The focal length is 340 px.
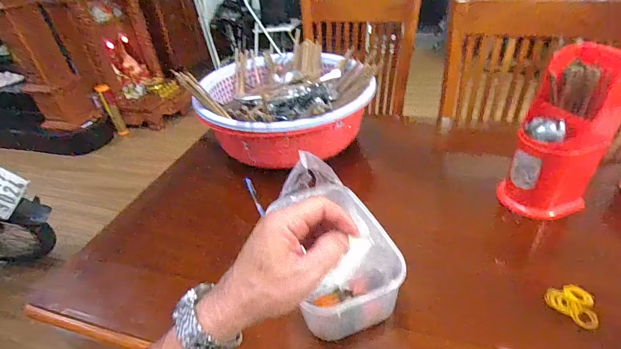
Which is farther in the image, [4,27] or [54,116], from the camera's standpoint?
[54,116]

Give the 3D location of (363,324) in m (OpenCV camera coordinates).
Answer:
(0.075, 0.215, 0.485)

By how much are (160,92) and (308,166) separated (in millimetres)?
2386

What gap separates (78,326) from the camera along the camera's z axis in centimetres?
70.1

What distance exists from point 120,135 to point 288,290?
264.9 cm

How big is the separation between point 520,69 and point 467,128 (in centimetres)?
22.3

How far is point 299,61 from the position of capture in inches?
37.30

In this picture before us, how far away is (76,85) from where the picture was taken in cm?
228.8

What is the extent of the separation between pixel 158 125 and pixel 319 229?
2.736m

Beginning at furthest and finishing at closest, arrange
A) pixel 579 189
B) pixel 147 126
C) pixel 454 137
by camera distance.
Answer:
1. pixel 147 126
2. pixel 454 137
3. pixel 579 189

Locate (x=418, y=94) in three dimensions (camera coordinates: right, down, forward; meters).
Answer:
(0.570, -0.424, 1.790)

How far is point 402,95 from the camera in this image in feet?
4.129

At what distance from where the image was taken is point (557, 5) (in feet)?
2.759

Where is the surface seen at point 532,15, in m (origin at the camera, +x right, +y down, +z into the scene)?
(0.579, -0.416, 0.883)

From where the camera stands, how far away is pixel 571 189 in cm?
60.4

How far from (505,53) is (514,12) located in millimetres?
106

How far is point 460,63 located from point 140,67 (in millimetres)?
2369

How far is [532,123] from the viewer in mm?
579

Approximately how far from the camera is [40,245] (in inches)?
59.36

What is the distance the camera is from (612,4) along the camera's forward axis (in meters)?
0.769

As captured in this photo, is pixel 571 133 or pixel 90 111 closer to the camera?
pixel 571 133

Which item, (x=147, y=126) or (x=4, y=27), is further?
(x=147, y=126)

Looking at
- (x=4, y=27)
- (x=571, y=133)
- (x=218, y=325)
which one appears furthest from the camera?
(x=4, y=27)
